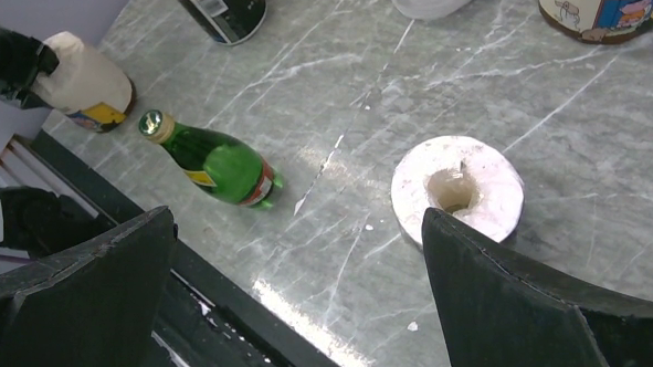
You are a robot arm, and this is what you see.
Scanning the photo from the right edge inward, does the green bottle near (217,160) show up earlier than the plain white roll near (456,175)?
no
If a tape measure were stretched from the green bottle near (217,160) to the plain white roll, which way would it unroll in the image, left or right?
right
